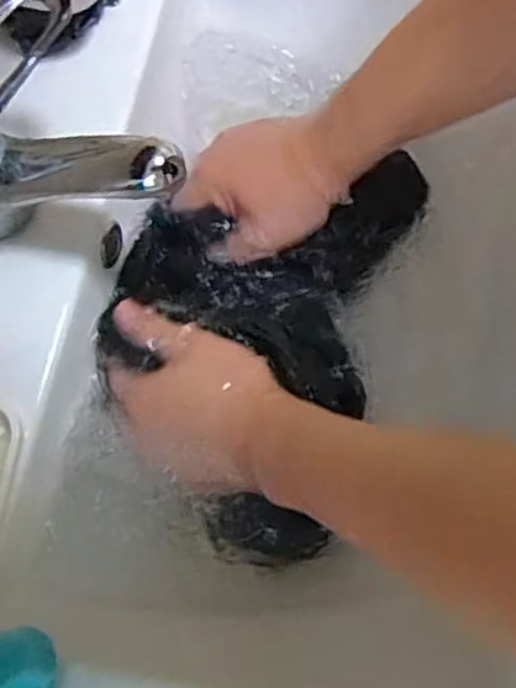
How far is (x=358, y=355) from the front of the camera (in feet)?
1.69

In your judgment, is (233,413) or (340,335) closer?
(233,413)

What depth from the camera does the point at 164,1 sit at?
1.667 feet

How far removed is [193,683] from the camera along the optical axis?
1.256ft

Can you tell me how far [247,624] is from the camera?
16.56 inches

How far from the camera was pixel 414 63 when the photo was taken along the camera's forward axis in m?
0.39

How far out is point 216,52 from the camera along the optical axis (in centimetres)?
54.5

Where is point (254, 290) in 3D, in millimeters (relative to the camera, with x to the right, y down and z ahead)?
(-1, -37, 489)

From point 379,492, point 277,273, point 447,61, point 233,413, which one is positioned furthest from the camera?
point 277,273

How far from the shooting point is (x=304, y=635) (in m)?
0.41

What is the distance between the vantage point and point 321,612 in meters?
0.43

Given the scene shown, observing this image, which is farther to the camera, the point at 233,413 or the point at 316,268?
the point at 316,268

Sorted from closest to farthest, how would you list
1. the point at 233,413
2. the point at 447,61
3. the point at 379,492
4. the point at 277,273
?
the point at 379,492 < the point at 447,61 < the point at 233,413 < the point at 277,273

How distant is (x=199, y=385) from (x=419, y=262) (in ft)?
0.66

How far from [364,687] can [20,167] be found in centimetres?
32.6

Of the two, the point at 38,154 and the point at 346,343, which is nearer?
the point at 38,154

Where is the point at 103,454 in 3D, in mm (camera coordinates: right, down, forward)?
(-95, 68, 454)

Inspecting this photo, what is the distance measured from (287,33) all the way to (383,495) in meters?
0.38

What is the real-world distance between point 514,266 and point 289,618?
0.28 meters

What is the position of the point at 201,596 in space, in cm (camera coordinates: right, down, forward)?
(-3.3, 15.1, 44.0)

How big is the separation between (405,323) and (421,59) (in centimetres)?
19.3

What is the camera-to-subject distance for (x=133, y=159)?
0.36 meters

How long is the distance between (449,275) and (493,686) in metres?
0.27
